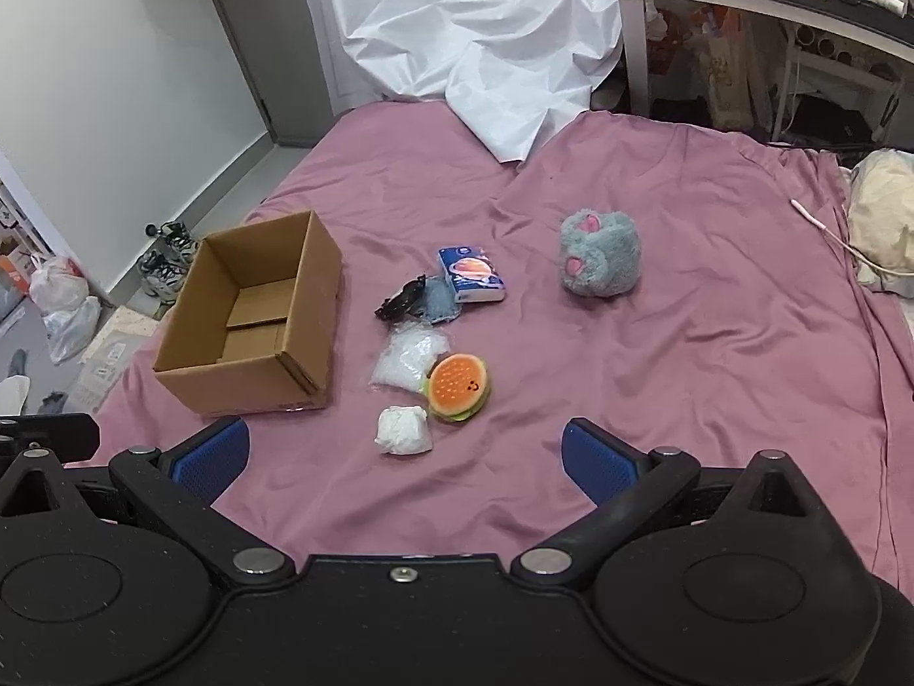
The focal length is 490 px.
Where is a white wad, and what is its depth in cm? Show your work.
Position in the image: (404, 429)
Edge pixels: (376, 431), (430, 431)
Size in the image = 430 - 376 = 54 px
True size ~ 4.3 cm
Distance = focal length * true size / size in the image = 490 * 4.3 / 54 = 39.0 cm
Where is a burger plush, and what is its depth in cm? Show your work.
Position in the image: (457, 386)
Edge pixels: (425, 388), (491, 388)
Size in the image = 491 - 425 = 66 px
True size ~ 5.5 cm
Distance = focal length * true size / size in the image = 490 * 5.5 / 66 = 40.8 cm
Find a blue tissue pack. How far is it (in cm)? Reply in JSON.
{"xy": [471, 274], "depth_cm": 46.8}
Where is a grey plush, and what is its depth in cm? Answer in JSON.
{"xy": [598, 254], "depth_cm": 39.9}
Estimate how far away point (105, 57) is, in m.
1.13
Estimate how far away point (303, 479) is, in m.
0.41
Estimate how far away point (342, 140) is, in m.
0.78
